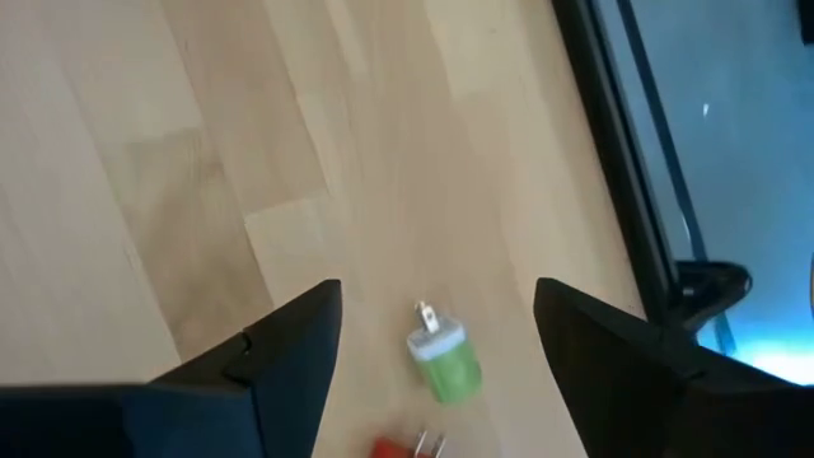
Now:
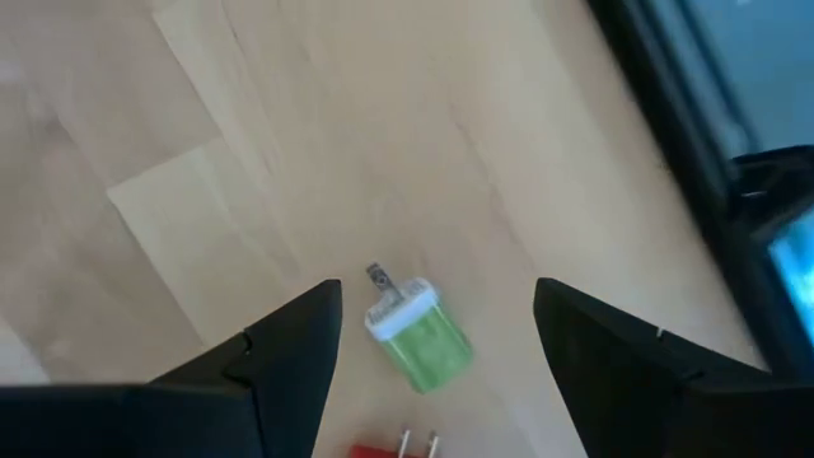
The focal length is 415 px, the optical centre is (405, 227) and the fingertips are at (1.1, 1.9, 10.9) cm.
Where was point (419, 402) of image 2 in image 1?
[438, 411]
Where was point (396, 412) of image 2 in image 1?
[416, 418]
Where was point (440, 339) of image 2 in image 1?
[461, 365]
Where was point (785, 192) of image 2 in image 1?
[710, 294]
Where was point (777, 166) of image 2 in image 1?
[708, 274]
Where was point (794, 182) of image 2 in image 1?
[716, 288]
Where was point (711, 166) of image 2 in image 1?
[660, 262]
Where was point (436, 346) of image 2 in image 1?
[458, 370]
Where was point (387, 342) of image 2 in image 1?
[424, 363]
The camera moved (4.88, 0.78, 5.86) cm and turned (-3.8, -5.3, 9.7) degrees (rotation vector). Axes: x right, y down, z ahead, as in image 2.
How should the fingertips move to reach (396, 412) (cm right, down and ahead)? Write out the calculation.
Match in image 1: (416, 418)
Lens distortion: small
Without the rotation = (416, 418) rotated by (3.8, 5.3, -9.7) degrees = (483, 380)
Parallax in x = 483 − 396 = 87 px
Pixels from centre = 483 − 405 = 78 px
Depth = (focal length × move right − pixels from centre × move ahead) / parallax = (415 × 4.88 − 78 × 5.86) / 87 = (2025.2 − 457.08) / 87 = 1568.12 / 87 = 18.0 cm
Right of the camera = (x − centre x) × depth / focal length = (396 − 405) × 18.0 / 415 = -0.4 cm
Down from the camera = (y − centre y) × depth / focal length = (412 − 227) × 18.0 / 415 = 8.0 cm
Offset = (right, down, depth) − fingertips = (-0.4, 8.0, 18.0) − (1.1, 1.9, 10.9) = (-1.5, 6.1, 7.1) cm
Between the fingers? no
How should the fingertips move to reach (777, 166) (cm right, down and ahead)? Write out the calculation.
Match in image 1: (708, 274)
Lens distortion: small
Without the rotation = (708, 274) rotated by (3.8, 5.3, -9.7) degrees = (772, 190)
Parallax in y = 190 − 166 = 24 px
Pixels from centre = 190 − 227 = -37 px
Depth = (focal length × move down − pixels from centre × move ahead) / parallax = (415 × 0.78 − (-37) × 5.86) / 24 = (323.7 − (-216.82)) / 24 = 540.52 / 24 = 22.5 cm
Right of the camera ≈ 20.5 cm
Down from the camera ≈ -3.4 cm
Offset = (right, down, depth) − fingertips = (20.5, -3.4, 22.5) − (1.1, 1.9, 10.9) = (19.4, -5.3, 11.6) cm
Between the fingers? no
